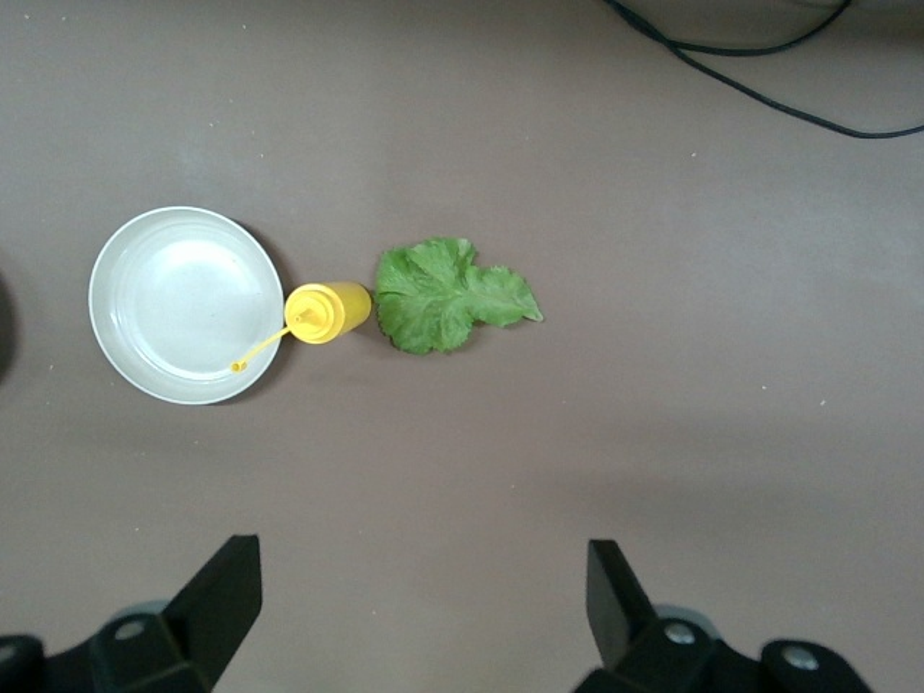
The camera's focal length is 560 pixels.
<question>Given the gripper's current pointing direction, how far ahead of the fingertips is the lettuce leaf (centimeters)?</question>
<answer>41.2 cm</answer>
